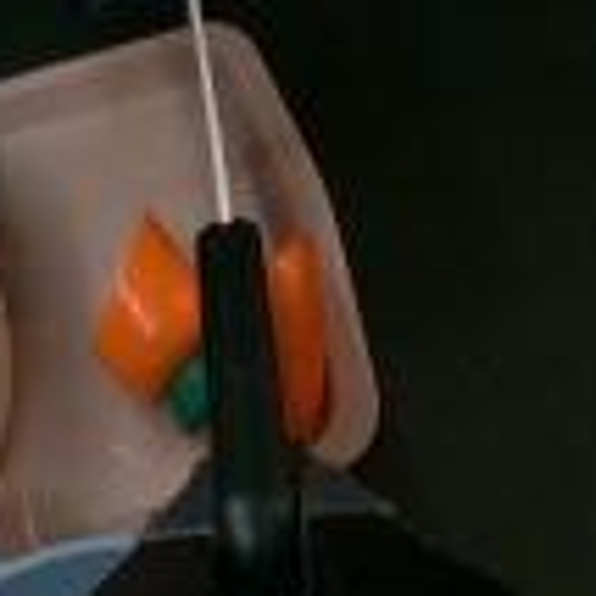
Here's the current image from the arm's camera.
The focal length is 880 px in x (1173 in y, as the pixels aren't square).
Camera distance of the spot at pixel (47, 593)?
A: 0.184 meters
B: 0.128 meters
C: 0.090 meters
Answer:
A
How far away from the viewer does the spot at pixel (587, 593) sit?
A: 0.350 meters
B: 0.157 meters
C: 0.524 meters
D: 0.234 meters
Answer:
D
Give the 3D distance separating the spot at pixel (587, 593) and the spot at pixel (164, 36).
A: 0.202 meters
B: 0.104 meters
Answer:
A
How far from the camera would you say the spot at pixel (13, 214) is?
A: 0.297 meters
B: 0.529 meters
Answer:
A
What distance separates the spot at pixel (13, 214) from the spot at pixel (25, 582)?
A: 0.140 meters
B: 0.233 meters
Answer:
A
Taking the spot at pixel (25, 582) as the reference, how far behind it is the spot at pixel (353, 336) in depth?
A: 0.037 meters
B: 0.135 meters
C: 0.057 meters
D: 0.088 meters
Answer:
D
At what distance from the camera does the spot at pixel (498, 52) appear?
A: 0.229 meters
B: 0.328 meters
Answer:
B
